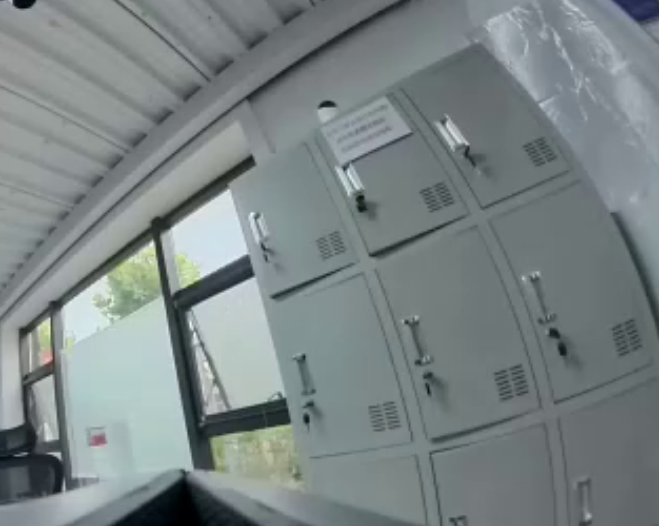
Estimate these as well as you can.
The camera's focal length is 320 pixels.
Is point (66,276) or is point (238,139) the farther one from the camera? point (66,276)
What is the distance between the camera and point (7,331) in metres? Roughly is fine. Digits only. 2.3
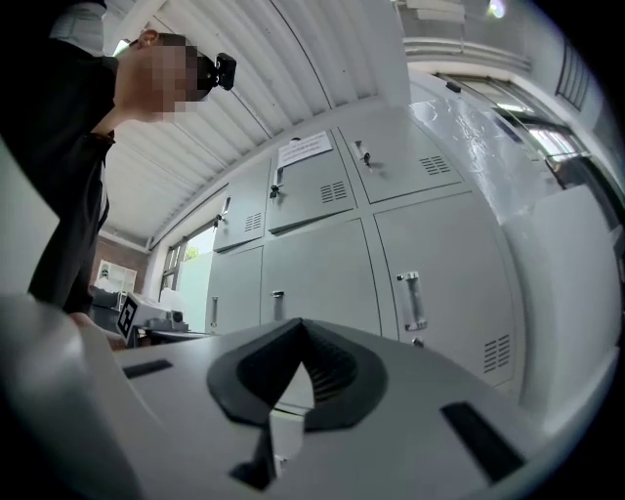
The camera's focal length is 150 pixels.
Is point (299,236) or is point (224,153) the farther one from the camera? point (224,153)
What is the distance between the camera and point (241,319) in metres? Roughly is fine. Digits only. 0.4
